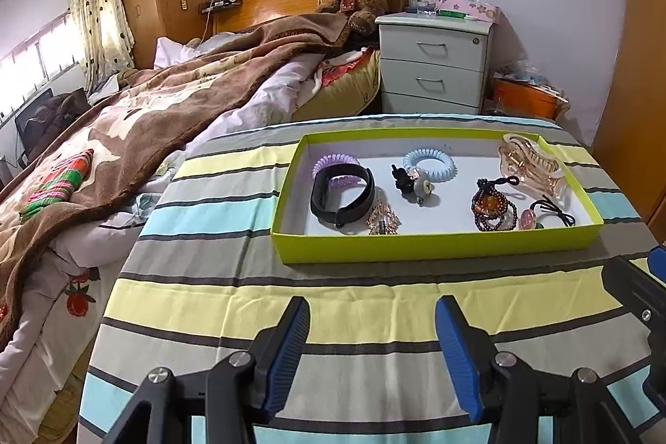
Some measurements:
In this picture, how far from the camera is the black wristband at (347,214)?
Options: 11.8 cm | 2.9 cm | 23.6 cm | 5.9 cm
23.6 cm

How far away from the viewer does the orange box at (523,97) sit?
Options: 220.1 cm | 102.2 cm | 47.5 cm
102.2 cm

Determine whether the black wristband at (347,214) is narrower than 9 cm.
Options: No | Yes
Yes

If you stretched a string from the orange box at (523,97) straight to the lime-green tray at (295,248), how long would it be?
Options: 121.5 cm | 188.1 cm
121.5 cm

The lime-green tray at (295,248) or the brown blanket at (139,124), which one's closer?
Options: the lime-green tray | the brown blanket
the lime-green tray

